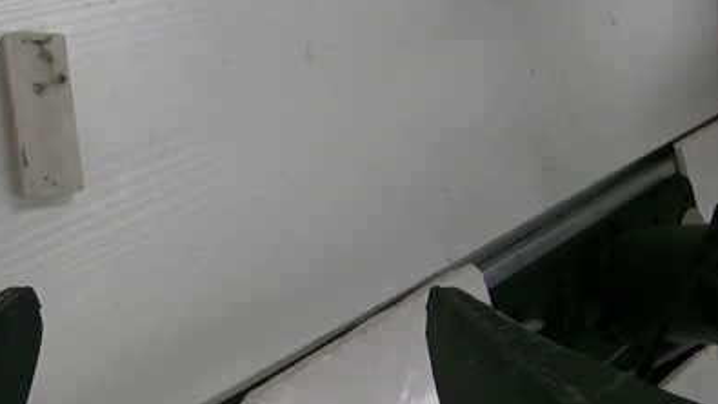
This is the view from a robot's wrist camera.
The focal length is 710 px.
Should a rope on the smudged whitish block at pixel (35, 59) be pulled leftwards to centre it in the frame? No.
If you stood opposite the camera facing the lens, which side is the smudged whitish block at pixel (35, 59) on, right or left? Right.
